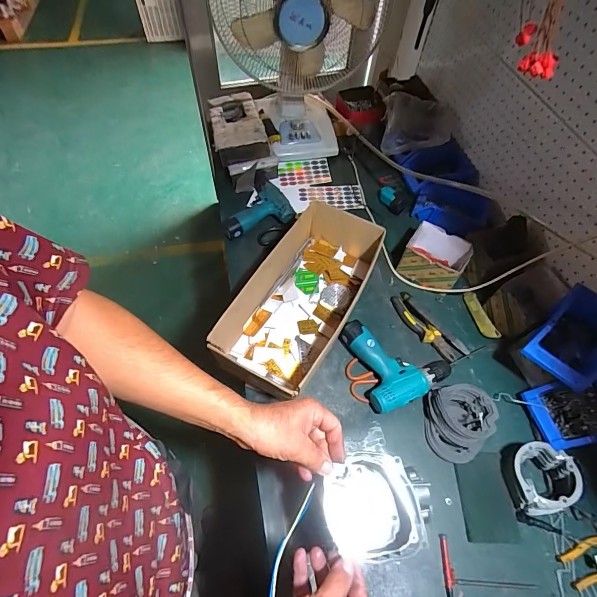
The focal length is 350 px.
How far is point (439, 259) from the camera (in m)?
0.82
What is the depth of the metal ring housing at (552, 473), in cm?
62.1
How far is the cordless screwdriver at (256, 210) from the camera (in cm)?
98.0
